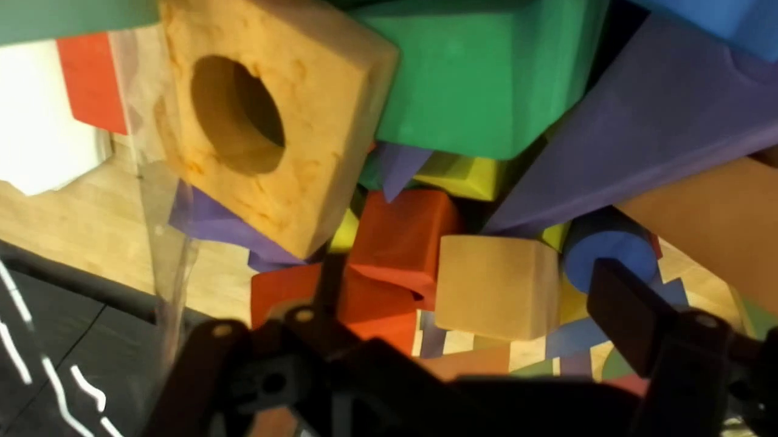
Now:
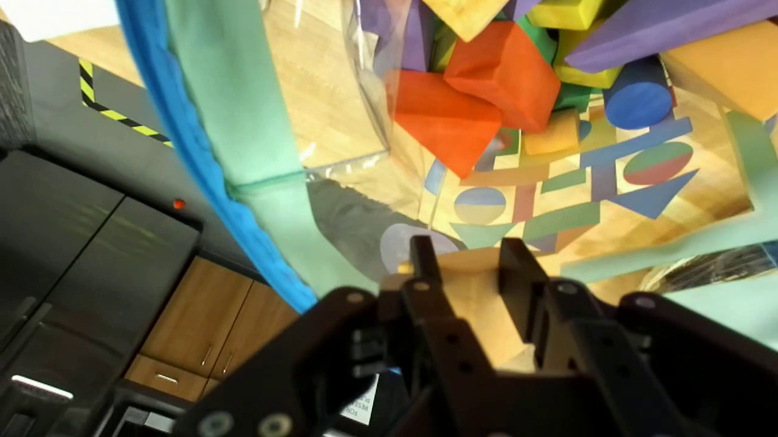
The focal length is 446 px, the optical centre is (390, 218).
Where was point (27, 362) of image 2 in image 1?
out of view
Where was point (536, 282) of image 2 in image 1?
on the gripper
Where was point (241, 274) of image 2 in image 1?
hidden
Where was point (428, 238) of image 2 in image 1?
moved
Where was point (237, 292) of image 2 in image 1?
hidden
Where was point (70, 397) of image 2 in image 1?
out of view
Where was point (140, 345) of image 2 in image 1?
out of view
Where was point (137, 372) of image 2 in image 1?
out of view
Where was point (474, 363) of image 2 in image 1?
on the gripper
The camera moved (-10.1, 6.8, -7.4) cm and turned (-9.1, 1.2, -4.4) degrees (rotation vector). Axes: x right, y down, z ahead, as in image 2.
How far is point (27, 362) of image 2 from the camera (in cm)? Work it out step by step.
Match in image 1: out of view, so can't triangulate
Depth by eye ≈ 177.5 cm
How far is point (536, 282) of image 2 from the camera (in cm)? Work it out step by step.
Match in image 1: it moves with the camera, so can't triangulate
Depth by eye ≈ 13.4 cm
